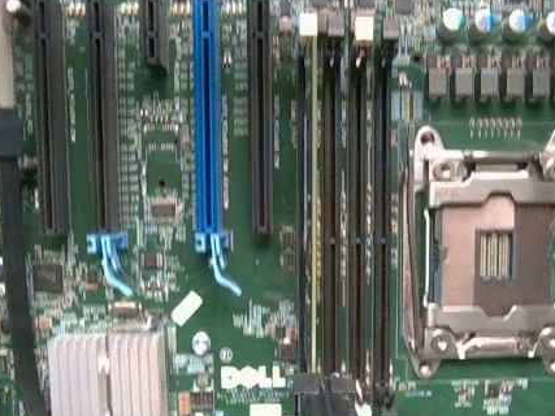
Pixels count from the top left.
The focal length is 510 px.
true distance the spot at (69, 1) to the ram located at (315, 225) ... 13.2 cm.
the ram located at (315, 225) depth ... 20.8 cm.
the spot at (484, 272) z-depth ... 20.8 cm.
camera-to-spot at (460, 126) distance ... 21.0 cm.
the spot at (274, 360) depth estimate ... 21.1 cm.
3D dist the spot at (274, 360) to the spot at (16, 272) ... 10.9 cm.
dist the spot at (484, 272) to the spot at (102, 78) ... 17.1 cm.
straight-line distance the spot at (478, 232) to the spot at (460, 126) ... 4.4 cm.
